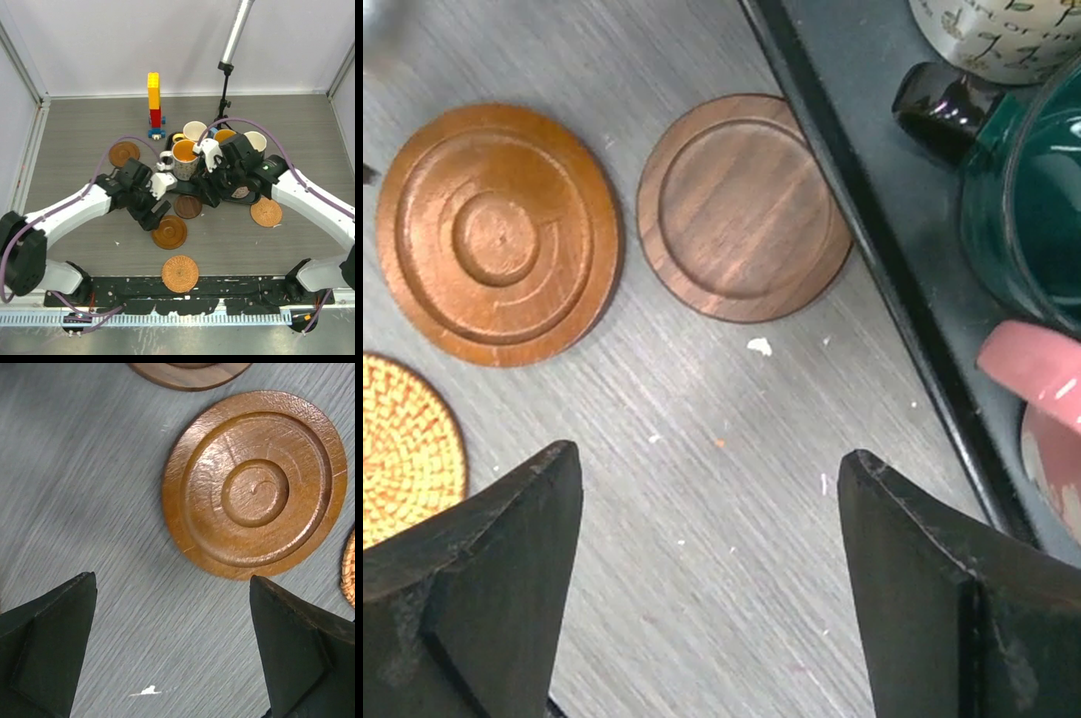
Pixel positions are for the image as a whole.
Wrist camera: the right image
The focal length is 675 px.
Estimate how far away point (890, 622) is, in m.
0.106
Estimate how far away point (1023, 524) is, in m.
0.278
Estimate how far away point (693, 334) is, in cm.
28.9
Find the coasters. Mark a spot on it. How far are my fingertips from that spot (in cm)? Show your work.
Where the fingertips would meet: at (707, 463), depth ≈ 14.9 cm
Coasters: at (743, 206), depth ≈ 27.3 cm
Ahead = object depth - fingertip depth = 27.3 - 14.9 = 12.4 cm
Right of the fingertips ≈ 1.2 cm
Down from the fingertips ≈ -8.9 cm
Total distance = sqrt(ahead^2 + right^2 + down^2) = sqrt(12.4^2 + 1.2^2 + (-8.9)^2) = 15.3 cm
